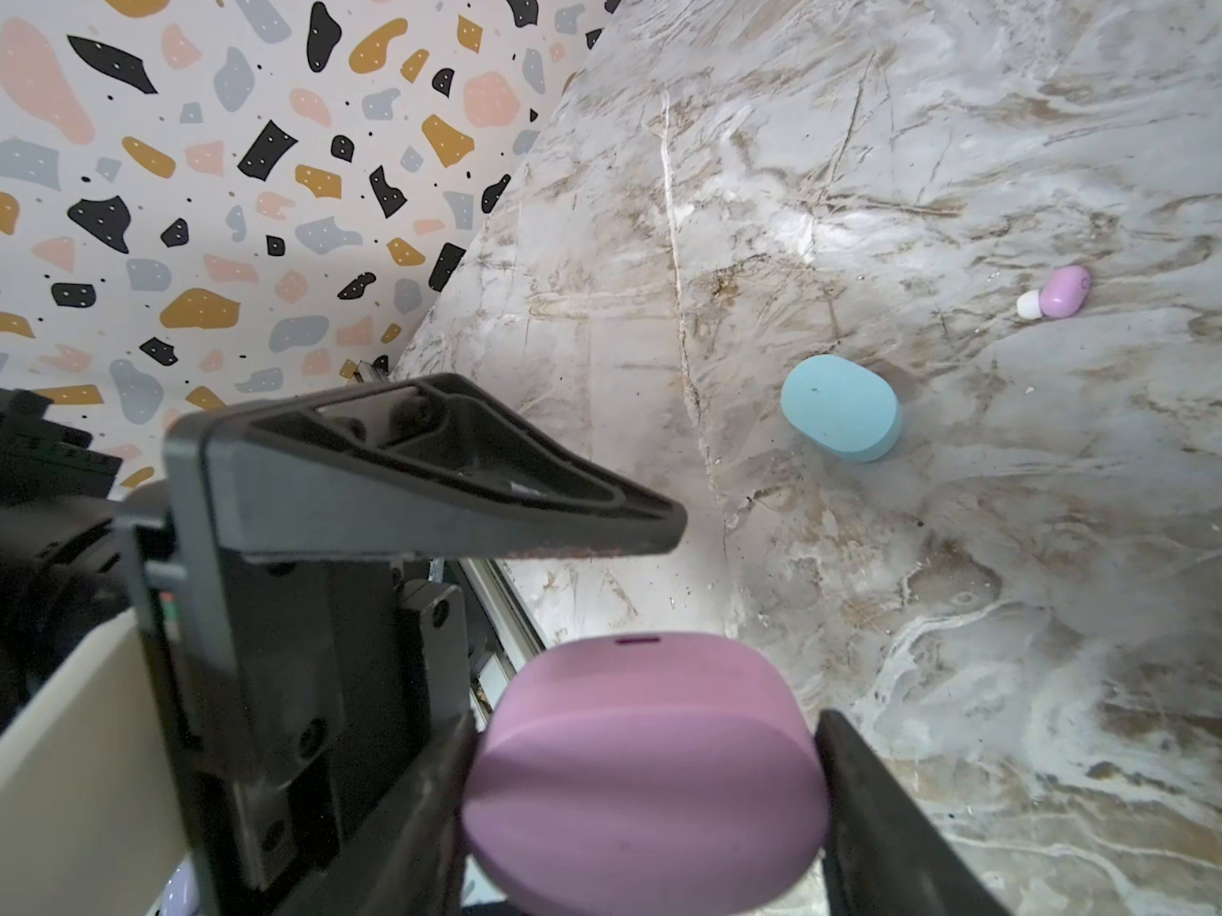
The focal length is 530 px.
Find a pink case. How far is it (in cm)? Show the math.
Location: (644, 799)
Endpoints: (469, 774), (822, 774)
Size in the image = 822 - 469 = 353 px
True size ~ 5.5 cm
Depth = focal length * true size / size in the image = 530 * 5.5 / 353 = 8.3 cm
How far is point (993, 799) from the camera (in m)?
0.203
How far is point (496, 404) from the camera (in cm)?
13.6
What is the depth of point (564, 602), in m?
0.350
